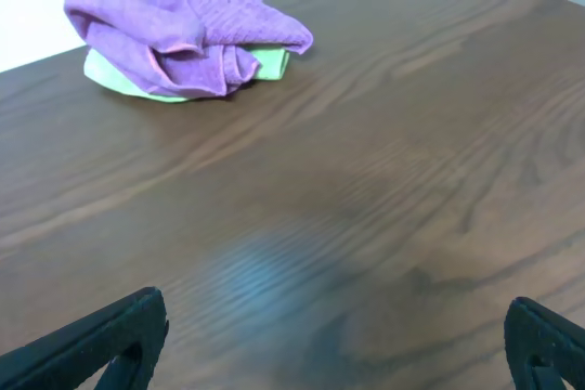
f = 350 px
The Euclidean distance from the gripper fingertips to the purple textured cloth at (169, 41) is 32 centimetres.
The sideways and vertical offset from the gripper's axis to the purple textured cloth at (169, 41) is 15 centimetres left and 6 centimetres up.
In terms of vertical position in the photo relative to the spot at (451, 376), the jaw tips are further up.
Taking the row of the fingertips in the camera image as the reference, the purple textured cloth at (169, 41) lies above it.
